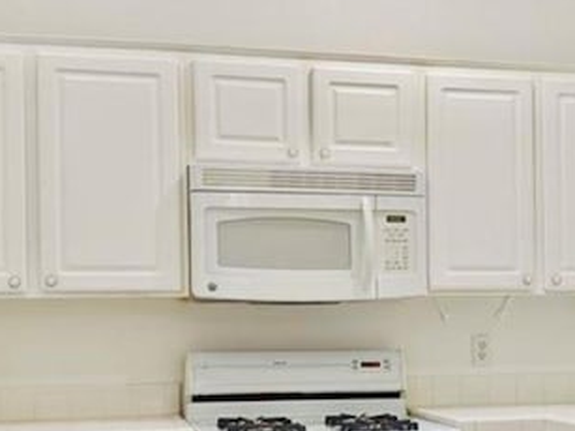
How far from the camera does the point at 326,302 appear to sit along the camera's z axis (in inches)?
138

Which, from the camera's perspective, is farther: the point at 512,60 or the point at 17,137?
the point at 512,60

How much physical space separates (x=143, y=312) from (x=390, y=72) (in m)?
1.12

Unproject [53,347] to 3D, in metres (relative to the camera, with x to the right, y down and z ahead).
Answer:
(-0.75, 0.43, 3.55)

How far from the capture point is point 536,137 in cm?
358

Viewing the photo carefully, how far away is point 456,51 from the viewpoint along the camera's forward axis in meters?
3.88

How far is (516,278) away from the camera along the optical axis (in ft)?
11.6

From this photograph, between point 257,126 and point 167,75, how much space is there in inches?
12.2

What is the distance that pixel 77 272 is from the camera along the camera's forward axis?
10.8 feet

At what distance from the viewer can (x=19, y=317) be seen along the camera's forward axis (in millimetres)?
3532

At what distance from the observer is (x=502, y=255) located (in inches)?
139

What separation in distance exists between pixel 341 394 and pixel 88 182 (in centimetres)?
106

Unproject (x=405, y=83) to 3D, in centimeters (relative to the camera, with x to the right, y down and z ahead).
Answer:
(38, -42, 351)

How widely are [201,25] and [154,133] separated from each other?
55 centimetres

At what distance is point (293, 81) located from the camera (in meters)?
3.44

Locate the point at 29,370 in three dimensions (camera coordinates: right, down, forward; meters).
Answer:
(-0.82, 0.49, 3.52)

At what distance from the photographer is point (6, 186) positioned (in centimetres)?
327

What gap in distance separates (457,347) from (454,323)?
87 mm

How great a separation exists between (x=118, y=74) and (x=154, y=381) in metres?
1.00

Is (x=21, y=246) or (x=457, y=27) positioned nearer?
(x=21, y=246)

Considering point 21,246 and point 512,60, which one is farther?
point 512,60
